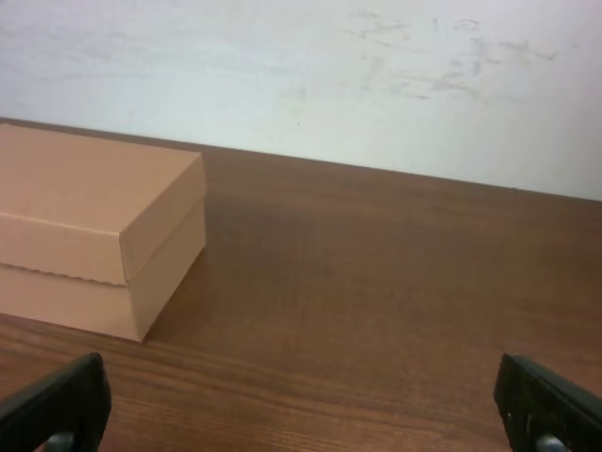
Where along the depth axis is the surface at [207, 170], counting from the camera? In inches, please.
22.4 in
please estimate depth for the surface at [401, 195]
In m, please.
0.553 m
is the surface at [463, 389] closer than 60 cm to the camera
Yes
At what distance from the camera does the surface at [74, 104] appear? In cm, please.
64.5 cm
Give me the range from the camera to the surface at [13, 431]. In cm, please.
6.5 cm
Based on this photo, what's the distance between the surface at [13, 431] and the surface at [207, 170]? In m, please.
0.522 m
